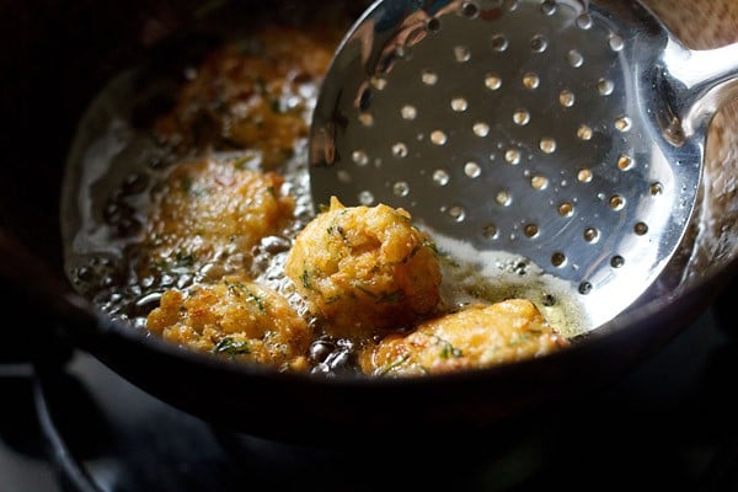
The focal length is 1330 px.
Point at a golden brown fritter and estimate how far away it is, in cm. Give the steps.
Position in the image: (465, 341)
Opposite edges: (359, 361), (549, 326)
Size in the image = sqrt((549 - 359)^2 + (361 - 326)^2) = 193 px
Real size: about 5.3 cm
Distance = focal length * real size / size in the image = 1330 * 5.3 / 193 = 36.5 cm
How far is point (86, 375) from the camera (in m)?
0.42
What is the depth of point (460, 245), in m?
0.42
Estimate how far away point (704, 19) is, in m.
0.42
